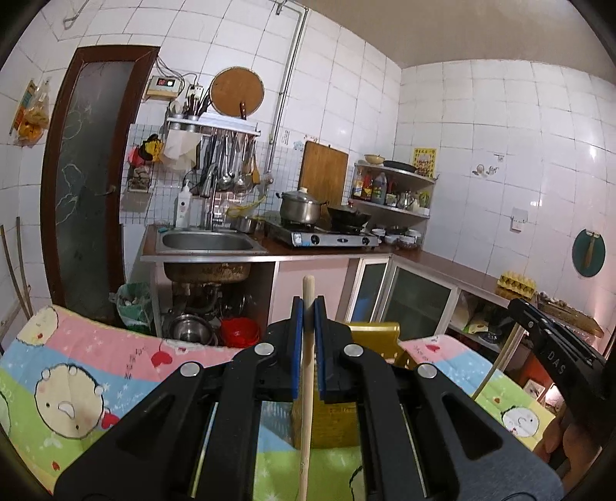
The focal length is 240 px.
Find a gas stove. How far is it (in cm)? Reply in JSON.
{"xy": [298, 235], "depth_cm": 122.6}
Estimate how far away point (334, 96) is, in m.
1.667
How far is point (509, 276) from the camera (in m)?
1.137
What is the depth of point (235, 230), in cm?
144.0
